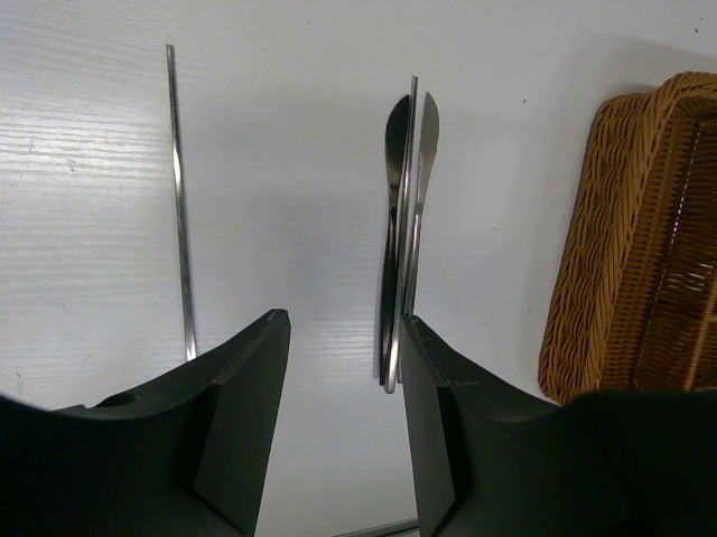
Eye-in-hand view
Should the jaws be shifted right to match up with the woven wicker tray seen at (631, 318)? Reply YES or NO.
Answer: YES
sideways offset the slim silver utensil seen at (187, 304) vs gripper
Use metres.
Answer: Left by 0.104 metres
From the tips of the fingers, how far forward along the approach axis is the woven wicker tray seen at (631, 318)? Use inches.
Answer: 6.1 inches
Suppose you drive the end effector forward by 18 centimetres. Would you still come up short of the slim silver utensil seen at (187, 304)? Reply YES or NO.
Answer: NO
